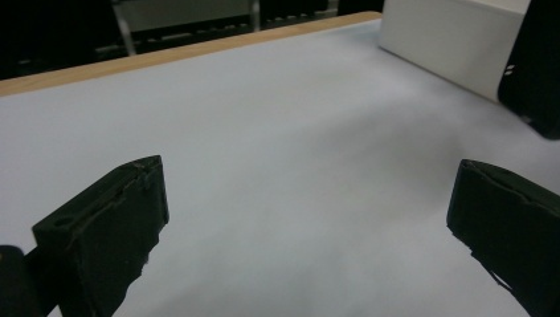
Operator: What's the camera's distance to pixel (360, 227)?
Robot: 0.204 m
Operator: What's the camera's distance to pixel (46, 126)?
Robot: 0.277 m
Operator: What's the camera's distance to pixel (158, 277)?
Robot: 0.173 m
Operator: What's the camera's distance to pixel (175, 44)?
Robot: 1.945 m
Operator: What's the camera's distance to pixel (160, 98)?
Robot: 0.322 m
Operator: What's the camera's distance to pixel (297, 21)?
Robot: 2.427 m
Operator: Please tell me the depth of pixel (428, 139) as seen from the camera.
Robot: 0.282 m
